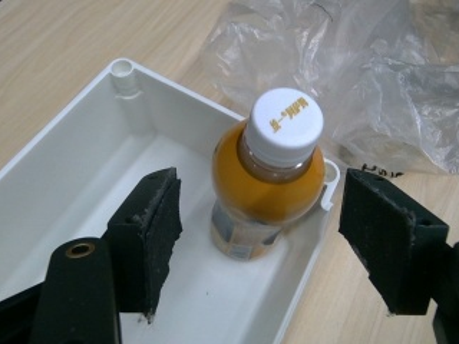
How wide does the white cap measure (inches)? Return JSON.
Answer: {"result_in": 1.1}
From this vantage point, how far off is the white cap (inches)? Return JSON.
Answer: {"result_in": 4.8}
